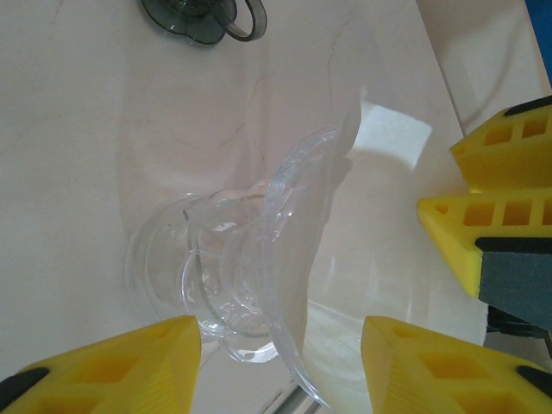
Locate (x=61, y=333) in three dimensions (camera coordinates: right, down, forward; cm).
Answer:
(-13.2, 7.8, 20.6)

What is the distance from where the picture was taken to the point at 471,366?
2.65 inches

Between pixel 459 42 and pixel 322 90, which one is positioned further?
pixel 459 42

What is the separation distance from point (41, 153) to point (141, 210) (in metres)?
0.070

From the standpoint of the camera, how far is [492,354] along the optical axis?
6.9cm

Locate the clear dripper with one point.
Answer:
(233, 267)

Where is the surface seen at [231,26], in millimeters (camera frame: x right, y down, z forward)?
(-40, -160, 300)

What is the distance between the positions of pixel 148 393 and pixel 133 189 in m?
0.206

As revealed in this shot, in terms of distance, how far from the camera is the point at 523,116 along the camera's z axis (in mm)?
134

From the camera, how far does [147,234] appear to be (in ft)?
0.806

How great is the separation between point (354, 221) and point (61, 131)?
198 millimetres

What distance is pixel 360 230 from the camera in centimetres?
15.6

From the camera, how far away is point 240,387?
27.1 centimetres

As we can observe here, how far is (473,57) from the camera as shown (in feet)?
1.934

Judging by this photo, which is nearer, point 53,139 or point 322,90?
point 53,139

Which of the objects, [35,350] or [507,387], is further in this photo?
[35,350]

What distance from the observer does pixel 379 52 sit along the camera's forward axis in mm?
474

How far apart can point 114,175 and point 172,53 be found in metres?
0.117
